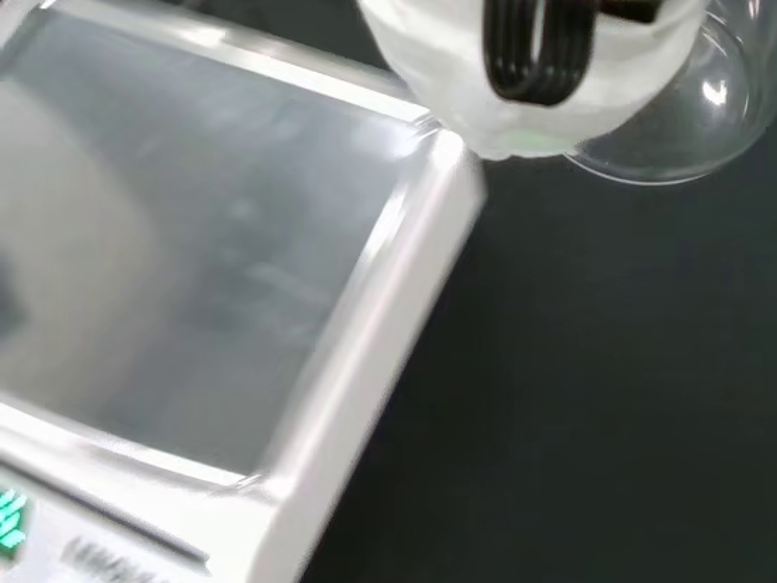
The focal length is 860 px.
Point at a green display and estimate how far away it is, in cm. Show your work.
Pixel: (14, 502)
Edge pixels: (14, 490), (14, 559)
Apparent span = 559 - 490 = 69 px
Real span ≈ 2.4 cm
Depth = focal length × real span / apparent span = 860 × 2.4 / 69 = 29.9 cm
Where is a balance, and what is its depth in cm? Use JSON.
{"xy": [235, 213], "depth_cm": 30.0}
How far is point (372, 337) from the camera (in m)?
0.294
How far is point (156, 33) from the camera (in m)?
0.330
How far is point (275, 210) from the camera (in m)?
0.298
